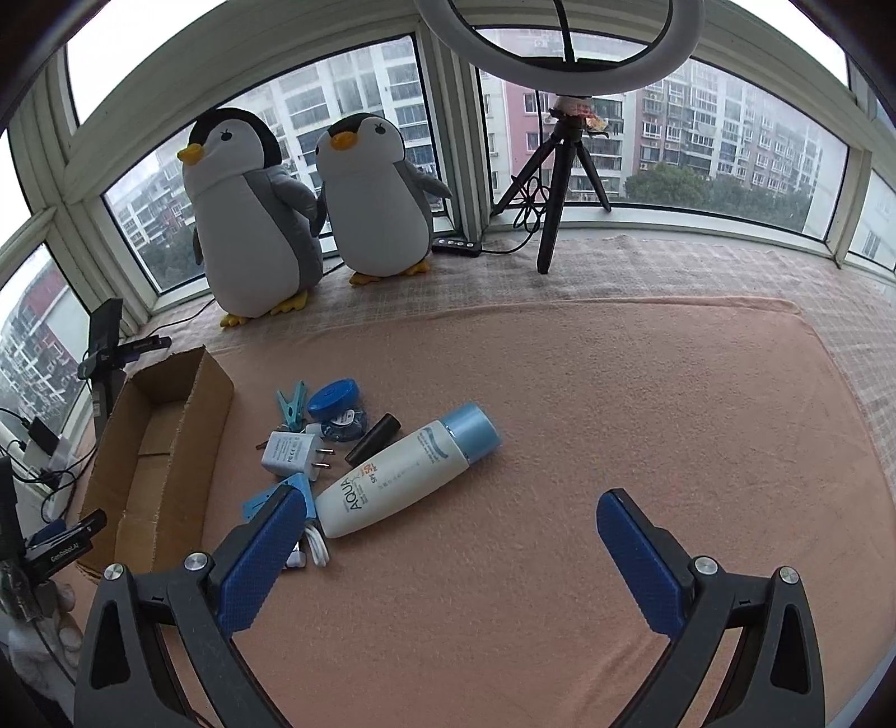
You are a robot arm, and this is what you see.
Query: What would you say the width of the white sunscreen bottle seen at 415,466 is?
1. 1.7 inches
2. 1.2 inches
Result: 1
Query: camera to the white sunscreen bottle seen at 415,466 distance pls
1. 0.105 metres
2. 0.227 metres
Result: 2
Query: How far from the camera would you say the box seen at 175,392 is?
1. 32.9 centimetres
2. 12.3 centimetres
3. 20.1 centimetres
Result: 1
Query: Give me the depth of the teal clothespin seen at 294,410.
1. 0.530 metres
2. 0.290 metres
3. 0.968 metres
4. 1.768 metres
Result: 2
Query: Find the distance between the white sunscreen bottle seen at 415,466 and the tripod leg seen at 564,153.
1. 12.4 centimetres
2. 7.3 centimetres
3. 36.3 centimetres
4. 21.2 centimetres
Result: 3
